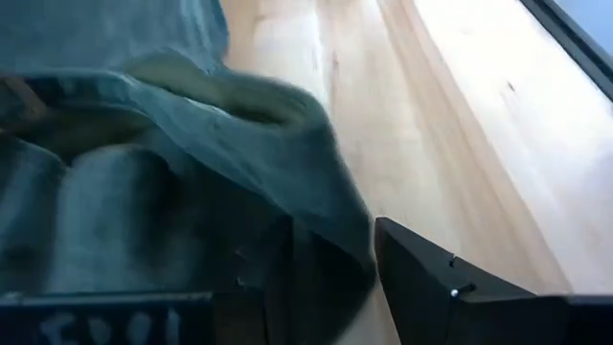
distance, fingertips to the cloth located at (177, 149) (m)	0.079
